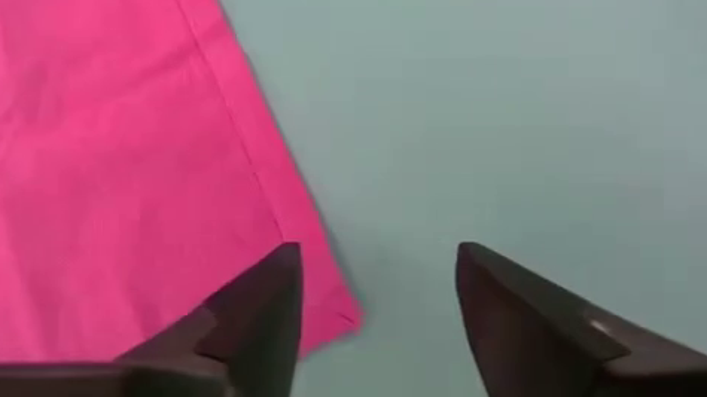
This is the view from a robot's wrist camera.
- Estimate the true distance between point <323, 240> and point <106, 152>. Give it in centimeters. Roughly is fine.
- That's roughly 8 cm.
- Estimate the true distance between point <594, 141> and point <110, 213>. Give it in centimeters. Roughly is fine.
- That's roughly 16 cm.
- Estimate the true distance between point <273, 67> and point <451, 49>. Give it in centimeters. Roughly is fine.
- That's roughly 6 cm.
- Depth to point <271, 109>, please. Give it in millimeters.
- Around 161 mm.
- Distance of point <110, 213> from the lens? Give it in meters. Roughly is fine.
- Somewhere near 0.16 m.
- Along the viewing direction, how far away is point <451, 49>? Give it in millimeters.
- Depth: 161 mm.
